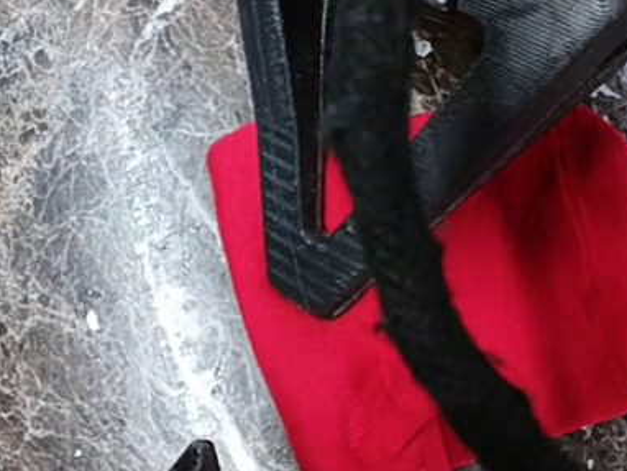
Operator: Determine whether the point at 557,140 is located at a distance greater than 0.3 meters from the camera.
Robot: no
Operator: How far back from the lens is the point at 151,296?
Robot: 13.0 centimeters
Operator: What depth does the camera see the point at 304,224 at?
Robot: 10.1 centimeters
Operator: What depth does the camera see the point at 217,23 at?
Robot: 13.9 centimeters
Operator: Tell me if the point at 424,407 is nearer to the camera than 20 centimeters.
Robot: yes
